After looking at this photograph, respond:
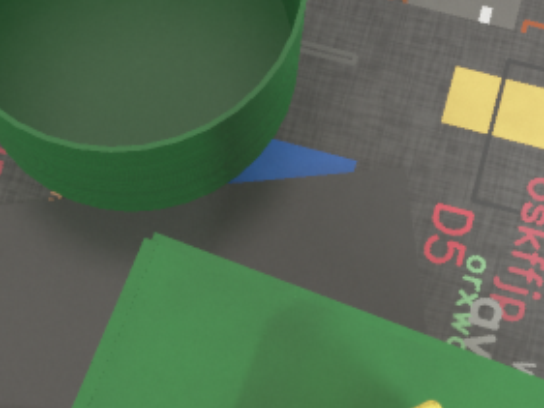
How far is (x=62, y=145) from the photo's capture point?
766mm

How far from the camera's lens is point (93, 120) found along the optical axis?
887 millimetres

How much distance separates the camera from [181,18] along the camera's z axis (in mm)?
906

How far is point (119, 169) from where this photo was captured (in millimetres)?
792

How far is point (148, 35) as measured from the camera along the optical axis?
90.3 centimetres

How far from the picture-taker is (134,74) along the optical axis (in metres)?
0.90

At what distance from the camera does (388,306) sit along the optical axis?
859 mm
